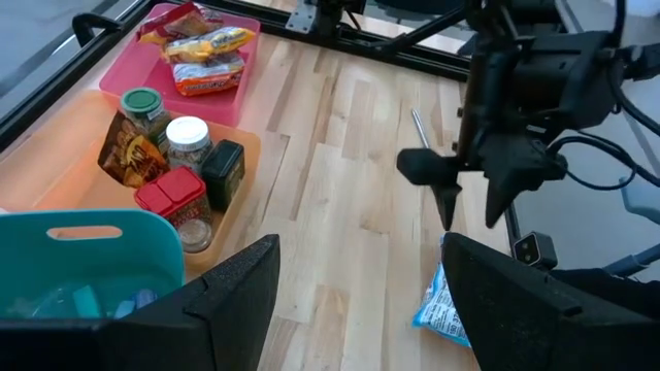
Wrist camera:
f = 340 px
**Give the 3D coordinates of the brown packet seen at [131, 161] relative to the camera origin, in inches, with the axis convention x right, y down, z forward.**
(-9.0, -1.2, 14.9)

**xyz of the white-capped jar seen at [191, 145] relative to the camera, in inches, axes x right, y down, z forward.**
(-6.3, -1.9, 14.8)

